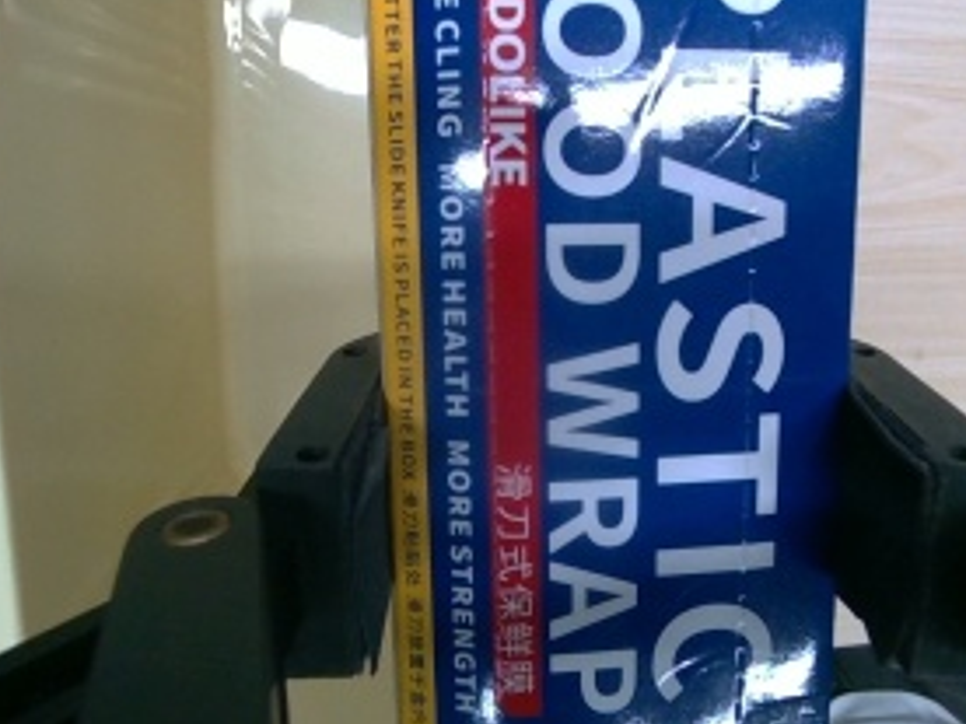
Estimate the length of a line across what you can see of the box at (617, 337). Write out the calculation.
True span: about 5.2 cm
Edges: (386, 337), (848, 337)
Apparent span = 848 - 386 = 462 px
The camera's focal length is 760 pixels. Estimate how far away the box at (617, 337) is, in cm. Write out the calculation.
Depth = focal length * true span / apparent span = 760 * 5.2 / 462 = 8.6 cm
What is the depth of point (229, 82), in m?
0.29
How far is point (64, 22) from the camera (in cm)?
18.9
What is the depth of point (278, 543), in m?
0.07
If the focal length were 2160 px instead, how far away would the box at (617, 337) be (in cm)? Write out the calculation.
Depth = focal length * true span / apparent span = 2160 * 5.2 / 462 = 24.3 cm
